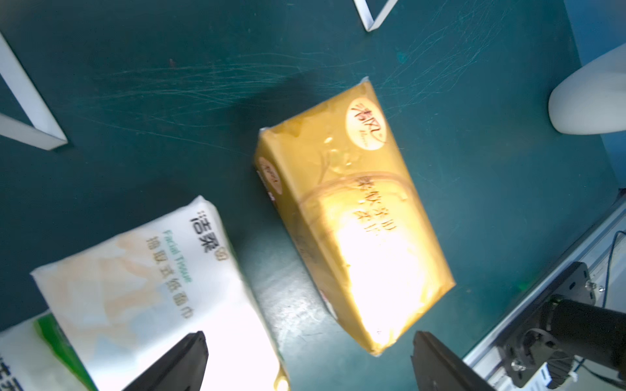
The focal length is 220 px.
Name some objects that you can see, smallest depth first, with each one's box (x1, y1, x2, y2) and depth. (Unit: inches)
- white facial tissue pack: [32, 196, 290, 391], 4.6 in
- gold tissue pack: [254, 78, 455, 355], 5.3 in

